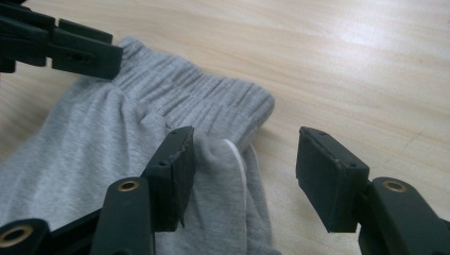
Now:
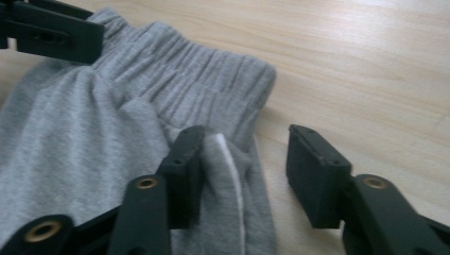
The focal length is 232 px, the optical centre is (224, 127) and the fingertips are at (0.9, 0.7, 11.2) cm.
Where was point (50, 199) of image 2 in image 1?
[90, 197]
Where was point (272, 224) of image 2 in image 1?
[269, 225]
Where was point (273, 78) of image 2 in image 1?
[273, 102]
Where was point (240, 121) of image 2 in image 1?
[245, 132]
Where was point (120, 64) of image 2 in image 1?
[145, 88]
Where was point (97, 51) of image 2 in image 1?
[116, 69]
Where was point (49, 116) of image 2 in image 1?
[87, 129]
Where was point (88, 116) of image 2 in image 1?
[119, 130]
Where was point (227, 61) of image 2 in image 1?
[236, 83]
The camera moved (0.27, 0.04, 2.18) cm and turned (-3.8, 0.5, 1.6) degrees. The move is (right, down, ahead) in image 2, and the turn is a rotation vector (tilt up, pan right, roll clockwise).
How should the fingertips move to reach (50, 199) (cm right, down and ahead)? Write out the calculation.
Match in image 1: (90, 197)
Lens distortion: small
Corrected for the turn = (90, 197) rotated by (3.8, -0.5, -1.6) degrees = (92, 184)
Disparity in x = 92 - 50 = 42 px
Pixels from centre = 92 - 224 = -132 px
Depth = (focal length * move right - pixels from centre * move ahead) / disparity = (232 * 0.27 - (-132) * 2.18) / 42 = (62.64 - (-287.76)) / 42 = 350.4 / 42 = 8.3 cm
Right of the camera = (x - centre x) * depth / focal length = (50 - 224) * 8.3 / 232 = -6.2 cm
Down from the camera = (y - centre y) * depth / focal length = (199 - 127) * 8.3 / 232 = 2.6 cm
Offset = (right, down, depth) - fingertips = (-6.2, 2.6, 8.3) - (0.9, 0.7, 11.2) = (-7.1, 1.9, -2.9) cm
Between the fingers? no
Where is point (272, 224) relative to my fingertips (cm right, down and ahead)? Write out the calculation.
Match in image 1: (269, 225)
Lens distortion: small
Corrected for the turn = (269, 225) rotated by (3.8, -0.5, -1.6) degrees = (268, 206)
Disparity in y = 206 - 224 = -18 px
Pixels from centre = 206 - 127 = 79 px
Depth = (focal length * move down - pixels from centre * move ahead) / disparity = (232 * 0.04 - 79 * 2.18) / (-18) = (9.28 - 172.22) / (-18) = -162.94 / (-18) = 9.1 cm
Right of the camera = (x - centre x) * depth / focal length = (272 - 224) * 9.1 / 232 = 1.9 cm
Down from the camera = (y - centre y) * depth / focal length = (224 - 127) * 9.1 / 232 = 3.8 cm
Offset = (right, down, depth) - fingertips = (1.9, 3.8, 9.1) - (0.9, 0.7, 11.2) = (1.0, 3.1, -2.1) cm
Between the fingers? no
